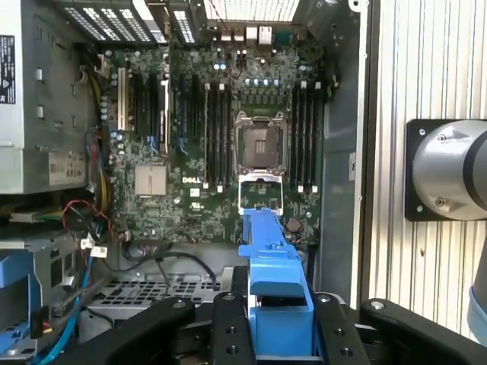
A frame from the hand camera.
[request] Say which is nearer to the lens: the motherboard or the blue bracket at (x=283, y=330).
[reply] The blue bracket
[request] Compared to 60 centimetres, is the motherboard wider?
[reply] Nope
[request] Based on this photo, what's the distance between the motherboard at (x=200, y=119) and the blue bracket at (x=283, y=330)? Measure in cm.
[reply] 37.1 centimetres
